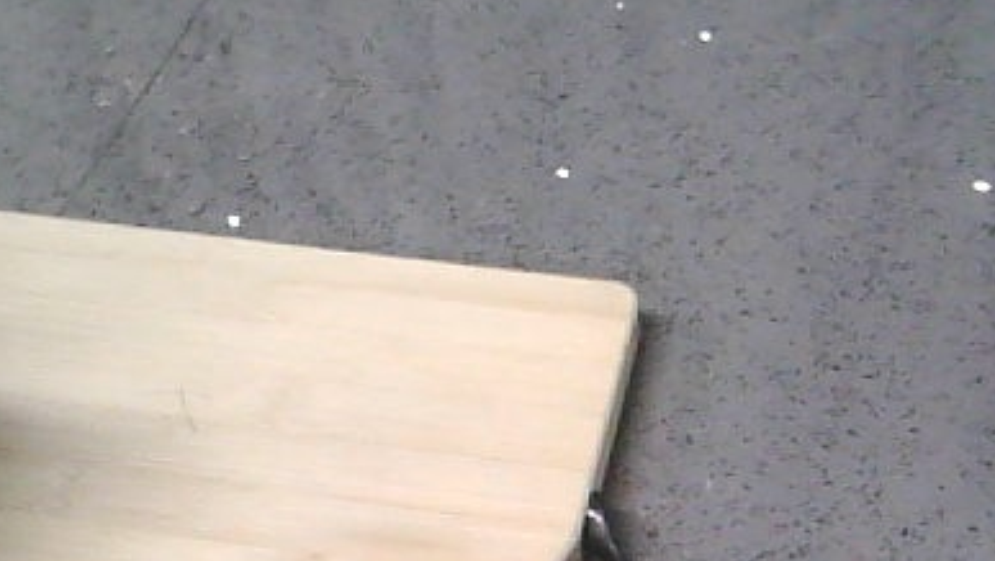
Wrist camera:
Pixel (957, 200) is 0 inches above the tabletop.
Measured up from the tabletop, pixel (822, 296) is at 0 inches.
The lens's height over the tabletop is 12 inches.
